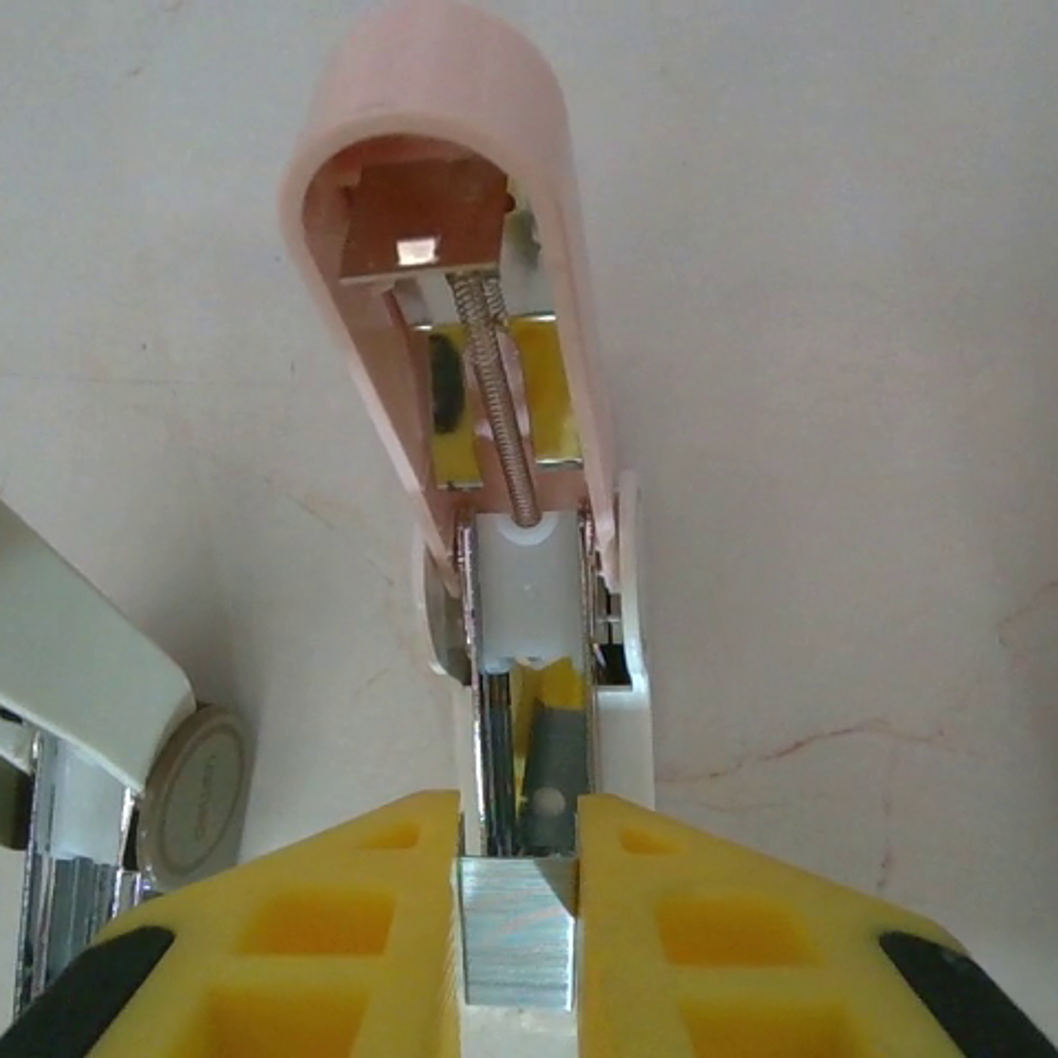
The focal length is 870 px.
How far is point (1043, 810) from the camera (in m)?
0.113
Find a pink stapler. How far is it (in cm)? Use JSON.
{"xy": [547, 210], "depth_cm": 6.1}
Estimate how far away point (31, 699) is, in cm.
8.7
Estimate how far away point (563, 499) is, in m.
0.092
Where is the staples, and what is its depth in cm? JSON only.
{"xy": [516, 946], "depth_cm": 8.7}
